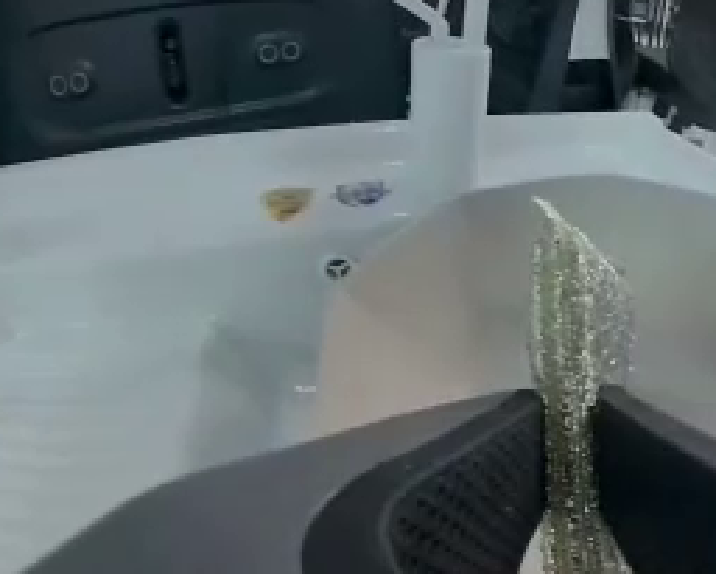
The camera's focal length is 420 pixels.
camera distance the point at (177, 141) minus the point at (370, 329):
135 mm.
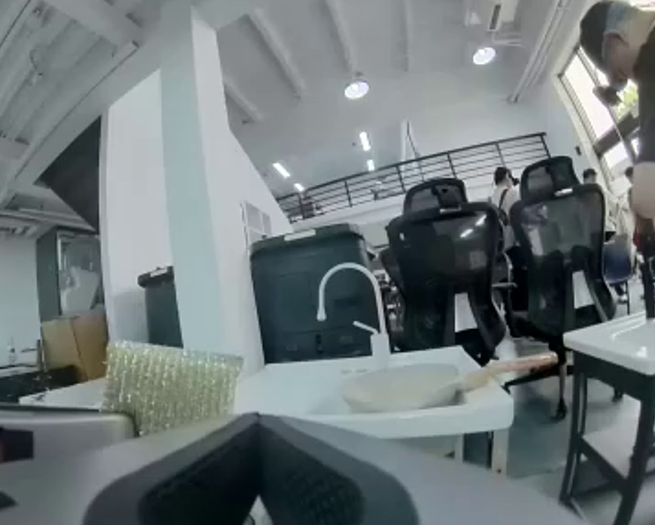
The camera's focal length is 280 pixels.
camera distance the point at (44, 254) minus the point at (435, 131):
-4043 mm.
